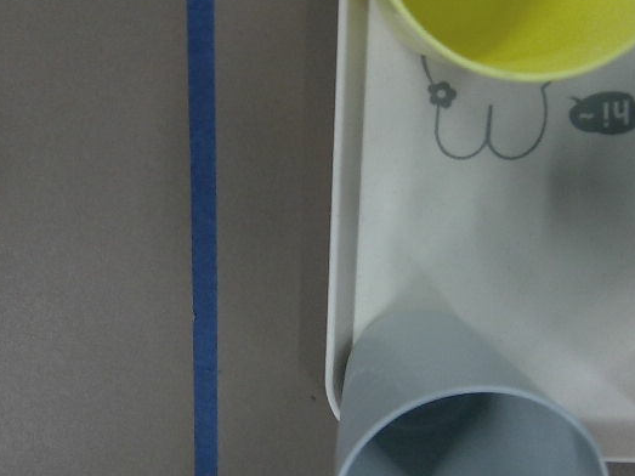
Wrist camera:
### Checking: how far is the spot at pixel (x=224, y=91) from my camera right now? Measure in mm. Leave out the unit.
209

### Checking: how far is the spot at pixel (x=91, y=105) from my camera right now? Measure in mm. Leave out the unit.
209

### Checking: how far is the spot at pixel (x=296, y=230) from my camera right now? Measure in mm. Leave out the unit.
222

### Checking: how far is the spot at pixel (x=91, y=377) from my camera right now? Measure in mm. Leave out the unit.
235

### Checking: how far is the spot at pixel (x=410, y=396) from my camera right now? Measure in mm. Leave out the unit.
155

### Checking: how far is the spot at pixel (x=607, y=281) from my camera right now? Measure in mm. Leave out the unit.
227

### Along the viewing direction, how far away is the spot at pixel (x=451, y=115)? Measure in mm. Leave out the unit.
211

